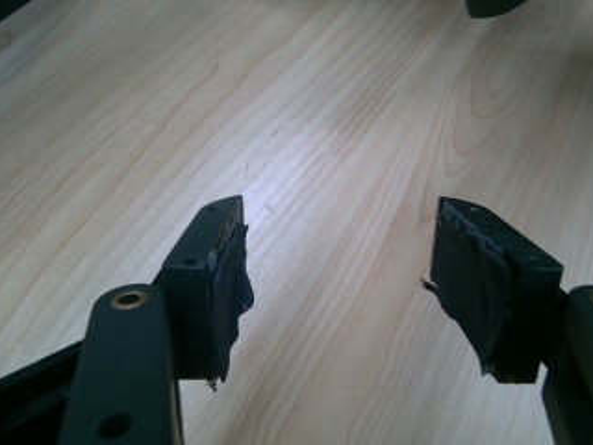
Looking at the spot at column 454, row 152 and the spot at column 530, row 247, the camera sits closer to the spot at column 530, row 247.
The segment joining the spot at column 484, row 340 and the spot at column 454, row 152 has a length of fourteen centimetres.
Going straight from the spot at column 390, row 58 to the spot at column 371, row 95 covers three centimetres.
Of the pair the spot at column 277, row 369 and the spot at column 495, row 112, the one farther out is the spot at column 495, row 112.
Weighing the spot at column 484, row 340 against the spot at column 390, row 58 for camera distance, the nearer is the spot at column 484, row 340.
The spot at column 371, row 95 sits twenty-one centimetres from the camera.
